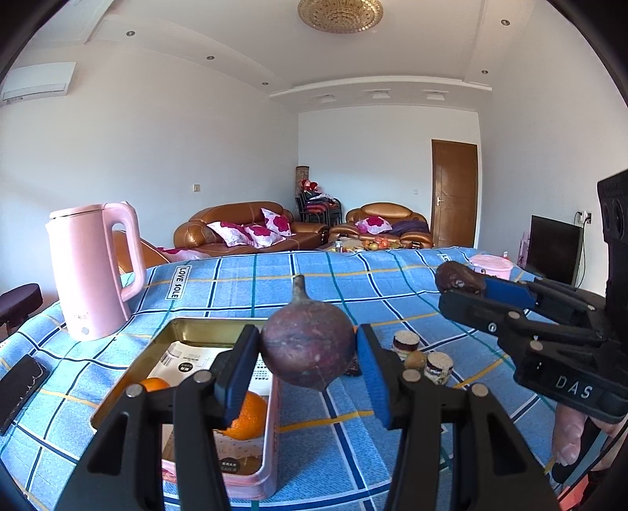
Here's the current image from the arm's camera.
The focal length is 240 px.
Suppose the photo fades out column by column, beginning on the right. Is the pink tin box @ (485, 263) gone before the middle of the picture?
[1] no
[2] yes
2
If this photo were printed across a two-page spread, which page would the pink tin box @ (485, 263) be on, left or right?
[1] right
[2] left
1
